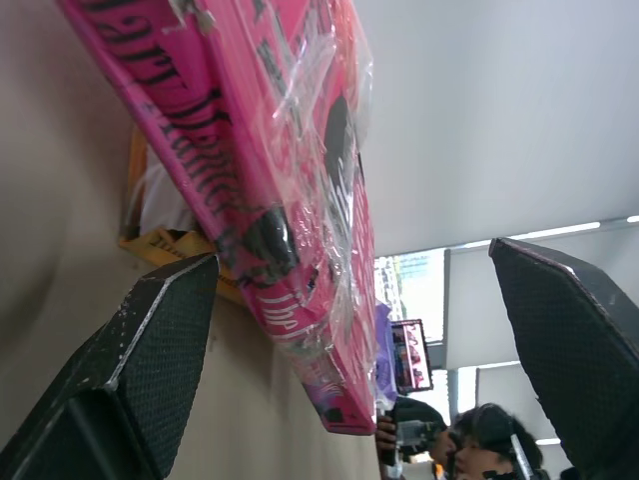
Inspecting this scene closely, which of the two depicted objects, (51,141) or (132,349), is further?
(51,141)

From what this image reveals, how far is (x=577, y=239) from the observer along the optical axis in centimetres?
93.2

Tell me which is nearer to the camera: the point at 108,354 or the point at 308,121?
the point at 108,354

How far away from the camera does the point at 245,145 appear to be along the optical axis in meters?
0.077

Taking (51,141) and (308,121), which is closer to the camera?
(51,141)

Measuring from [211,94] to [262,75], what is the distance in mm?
17

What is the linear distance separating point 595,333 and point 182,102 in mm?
80

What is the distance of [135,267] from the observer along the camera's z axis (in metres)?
0.114

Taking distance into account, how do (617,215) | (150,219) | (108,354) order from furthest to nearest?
(617,215), (150,219), (108,354)

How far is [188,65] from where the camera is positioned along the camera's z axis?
6.6 centimetres

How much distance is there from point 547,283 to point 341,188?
0.096 metres

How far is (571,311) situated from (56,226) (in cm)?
10.9

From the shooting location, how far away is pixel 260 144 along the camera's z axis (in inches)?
3.11

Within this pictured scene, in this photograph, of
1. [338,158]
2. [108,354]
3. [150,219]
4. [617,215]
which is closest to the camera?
[108,354]

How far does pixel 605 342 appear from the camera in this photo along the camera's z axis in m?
0.061

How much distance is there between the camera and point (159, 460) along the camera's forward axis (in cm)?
6.8

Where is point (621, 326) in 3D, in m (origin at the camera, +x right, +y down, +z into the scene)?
(0.046, 0.013, 0.061)

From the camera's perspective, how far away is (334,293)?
136 mm

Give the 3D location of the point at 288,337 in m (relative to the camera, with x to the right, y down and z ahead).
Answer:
(-0.011, 0.029, 0.121)

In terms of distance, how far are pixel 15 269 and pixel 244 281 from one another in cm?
4.8

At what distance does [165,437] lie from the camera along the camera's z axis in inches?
2.75

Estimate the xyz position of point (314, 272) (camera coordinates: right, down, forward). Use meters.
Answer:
(-0.003, 0.008, 0.113)
